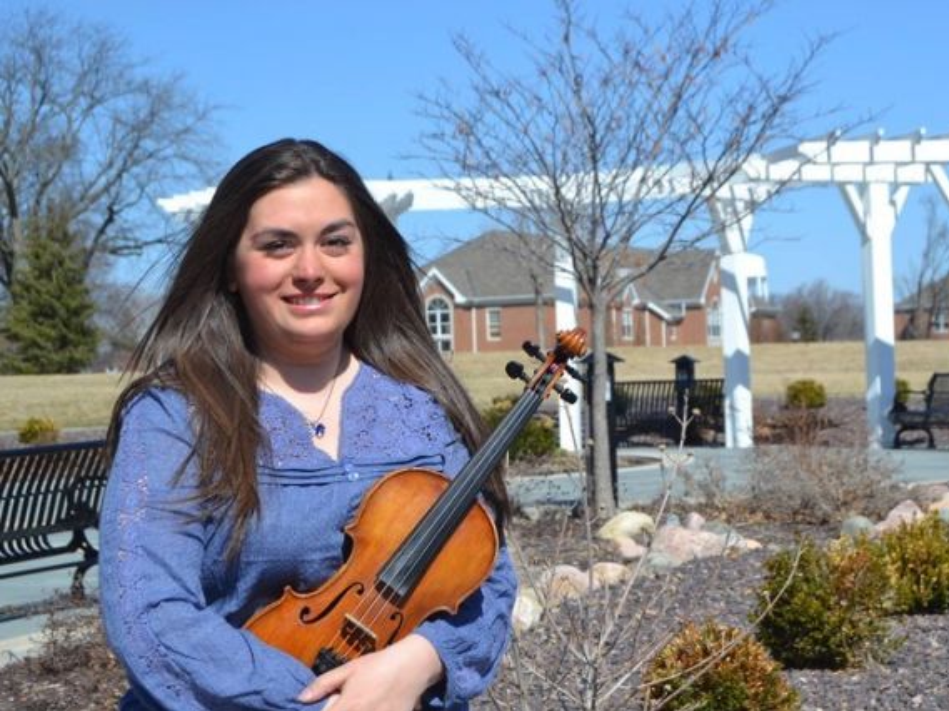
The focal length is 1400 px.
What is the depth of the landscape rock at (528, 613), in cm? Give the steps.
Opposite edges: (527, 587), (527, 631)
Real size ≈ 20.2 cm
Apparent size = 631 - 587 = 44 px
Distance = focal length * real size / apparent size = 1400 * 20.2 / 44 = 642.7 cm
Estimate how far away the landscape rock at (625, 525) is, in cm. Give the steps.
Opposite edges: (597, 531), (655, 525)
Real size ≈ 39.6 cm
Apparent size = sqrt((655 - 597)^2 + (531 - 525)^2) = 58 px
Distance = focal length * real size / apparent size = 1400 * 39.6 / 58 = 955.9 cm
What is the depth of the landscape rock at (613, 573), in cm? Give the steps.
Opposite edges: (590, 574), (631, 571)
Real size ≈ 22.1 cm
Apparent size = sqrt((631 - 590)^2 + (574 - 571)^2) = 41 px
Distance = focal length * real size / apparent size = 1400 * 22.1 / 41 = 754.6 cm
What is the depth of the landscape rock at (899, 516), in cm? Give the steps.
Opposite edges: (873, 529), (923, 510)
Real size ≈ 36.2 cm
Apparent size = sqrt((923 - 873)^2 + (529 - 510)^2) = 53 px
Distance = focal length * real size / apparent size = 1400 * 36.2 / 53 = 956.2 cm
